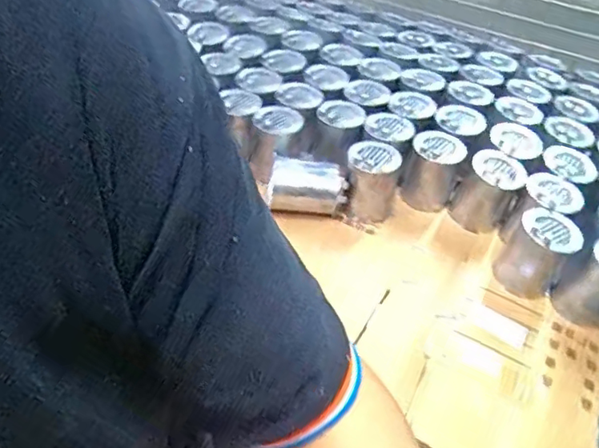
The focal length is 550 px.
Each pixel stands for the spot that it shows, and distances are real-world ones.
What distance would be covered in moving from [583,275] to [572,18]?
27.46 inches

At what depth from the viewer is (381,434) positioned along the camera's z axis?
1.045ft

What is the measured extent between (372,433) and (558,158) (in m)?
0.765

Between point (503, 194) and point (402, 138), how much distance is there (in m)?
0.189

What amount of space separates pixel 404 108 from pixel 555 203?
31.3 cm

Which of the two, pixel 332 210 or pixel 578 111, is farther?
pixel 578 111

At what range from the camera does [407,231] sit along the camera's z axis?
36.94 inches

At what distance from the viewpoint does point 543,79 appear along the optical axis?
3.664ft

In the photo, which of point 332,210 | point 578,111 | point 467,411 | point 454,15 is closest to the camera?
point 467,411

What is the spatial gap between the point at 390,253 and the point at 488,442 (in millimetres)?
314

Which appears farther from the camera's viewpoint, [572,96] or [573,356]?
[572,96]

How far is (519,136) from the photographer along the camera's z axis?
37.86 inches

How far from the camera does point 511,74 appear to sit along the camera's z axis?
111.4cm

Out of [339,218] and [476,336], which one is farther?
[339,218]

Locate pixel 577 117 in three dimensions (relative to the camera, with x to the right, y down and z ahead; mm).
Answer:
(518, -199, 1020)

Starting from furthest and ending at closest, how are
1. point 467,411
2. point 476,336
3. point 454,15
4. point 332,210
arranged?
point 454,15, point 332,210, point 476,336, point 467,411

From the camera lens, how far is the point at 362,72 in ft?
3.577

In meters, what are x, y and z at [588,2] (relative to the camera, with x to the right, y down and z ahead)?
(0.629, -0.482, 1.192)

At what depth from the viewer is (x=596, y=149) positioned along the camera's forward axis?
3.167 ft

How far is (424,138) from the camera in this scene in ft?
3.063

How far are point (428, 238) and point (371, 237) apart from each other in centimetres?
9.7

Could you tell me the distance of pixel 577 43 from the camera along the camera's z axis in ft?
4.046

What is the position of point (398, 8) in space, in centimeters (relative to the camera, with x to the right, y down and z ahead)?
(24.4, -53.3, 135.2)
